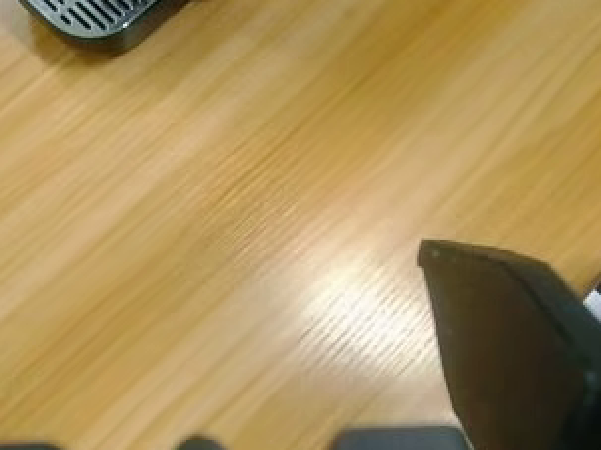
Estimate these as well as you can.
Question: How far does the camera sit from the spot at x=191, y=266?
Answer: roughly 32.1 centimeters

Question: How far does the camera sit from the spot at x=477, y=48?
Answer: roughly 40.7 centimeters

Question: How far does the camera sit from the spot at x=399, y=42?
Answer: roughly 39.7 centimeters

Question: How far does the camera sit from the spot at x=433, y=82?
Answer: roughly 39.3 centimeters

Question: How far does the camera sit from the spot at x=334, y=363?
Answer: roughly 31.9 centimeters

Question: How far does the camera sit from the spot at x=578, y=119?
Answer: roughly 40.4 centimeters

